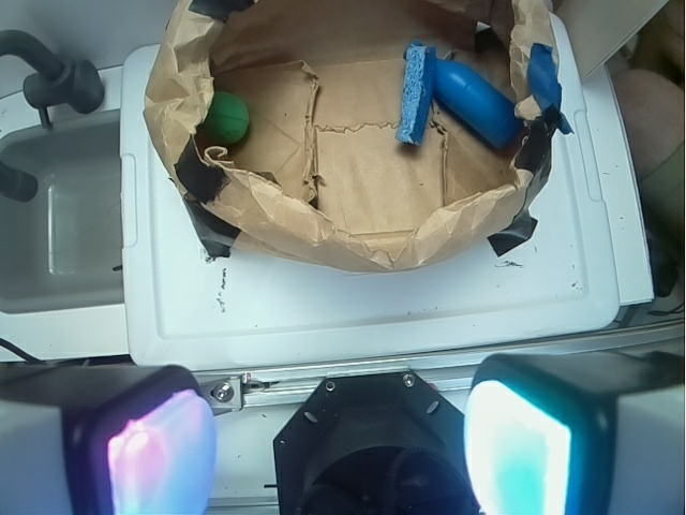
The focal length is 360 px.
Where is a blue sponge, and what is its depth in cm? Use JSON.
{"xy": [415, 93], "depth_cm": 25.7}
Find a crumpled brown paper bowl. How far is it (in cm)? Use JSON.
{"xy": [354, 246], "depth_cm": 15.9}
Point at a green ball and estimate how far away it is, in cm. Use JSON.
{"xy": [227, 118], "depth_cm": 26.5}
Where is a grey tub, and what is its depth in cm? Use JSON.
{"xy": [54, 215], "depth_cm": 36.0}
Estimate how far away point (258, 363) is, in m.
0.280
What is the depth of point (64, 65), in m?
0.286
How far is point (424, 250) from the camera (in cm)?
16.2
